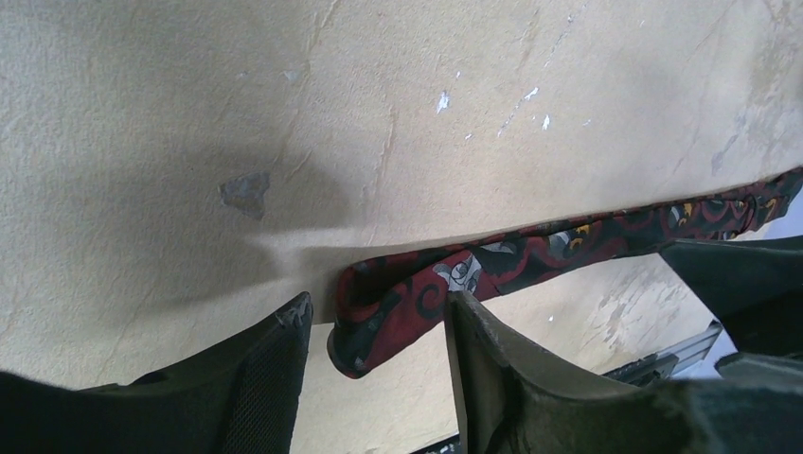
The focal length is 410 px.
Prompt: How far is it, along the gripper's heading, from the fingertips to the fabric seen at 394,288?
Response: 17 mm

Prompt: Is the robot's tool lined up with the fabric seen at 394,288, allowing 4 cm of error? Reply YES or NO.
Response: YES

